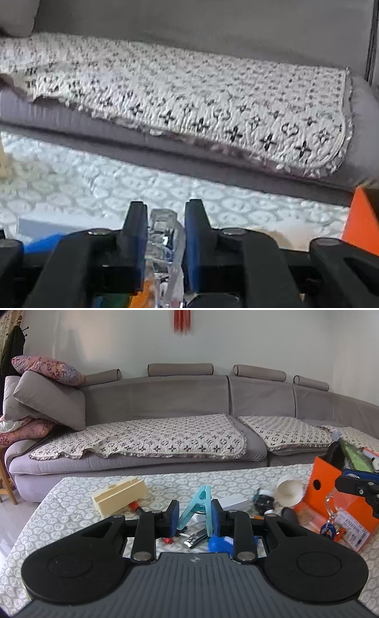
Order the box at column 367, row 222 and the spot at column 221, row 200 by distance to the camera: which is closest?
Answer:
box at column 367, row 222
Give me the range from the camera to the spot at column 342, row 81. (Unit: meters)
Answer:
0.893
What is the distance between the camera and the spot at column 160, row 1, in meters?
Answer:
1.161
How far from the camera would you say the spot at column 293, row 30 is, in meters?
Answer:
1.100
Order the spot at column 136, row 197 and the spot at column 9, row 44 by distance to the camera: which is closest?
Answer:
spot at column 136, row 197
